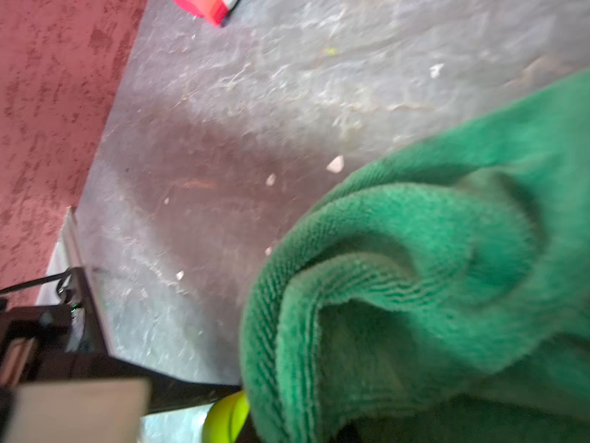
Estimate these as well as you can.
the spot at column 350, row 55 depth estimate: 0.145 metres
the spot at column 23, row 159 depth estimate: 0.475 metres
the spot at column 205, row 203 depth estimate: 0.213 metres
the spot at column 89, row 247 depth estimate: 0.397 metres
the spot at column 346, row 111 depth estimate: 0.140 metres
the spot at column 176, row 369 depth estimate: 0.195 metres
